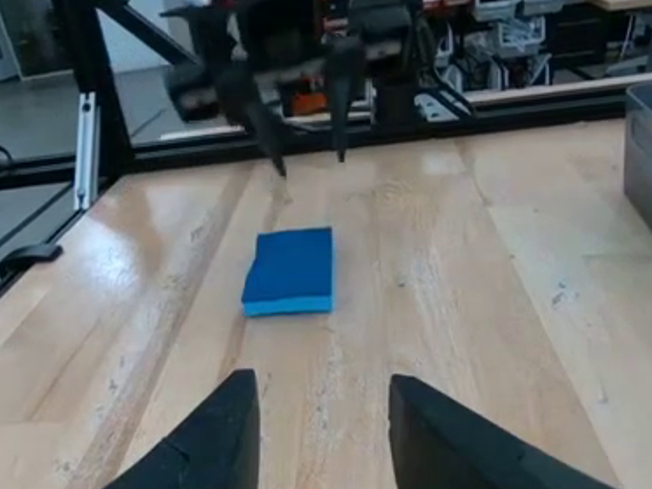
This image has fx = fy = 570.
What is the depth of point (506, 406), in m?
0.29
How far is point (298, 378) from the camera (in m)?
0.34
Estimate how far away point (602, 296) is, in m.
0.36
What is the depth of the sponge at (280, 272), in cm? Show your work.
Physical size ≈ 6.6 cm
Edge pixels: (247, 274), (334, 269)
Apparent size = √((334 − 247)² + (274 − 269)²) = 87 px
Distance from the camera = focal length × physical size / apparent size = 570 × 6.6 / 87 = 43.2 cm
